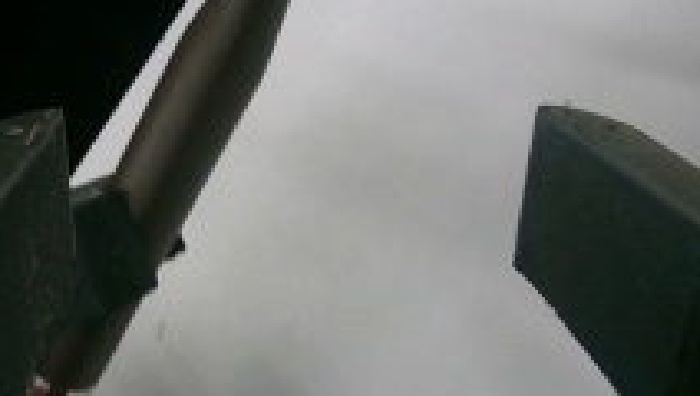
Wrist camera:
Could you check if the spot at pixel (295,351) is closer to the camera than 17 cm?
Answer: No.
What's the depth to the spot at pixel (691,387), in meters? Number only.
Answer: 0.084
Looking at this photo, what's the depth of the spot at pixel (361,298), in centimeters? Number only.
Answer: 24.9
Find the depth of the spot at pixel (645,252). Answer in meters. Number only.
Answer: 0.087
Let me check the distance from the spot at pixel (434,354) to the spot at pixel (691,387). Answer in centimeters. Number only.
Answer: 14.3
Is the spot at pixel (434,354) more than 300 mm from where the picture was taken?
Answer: No.
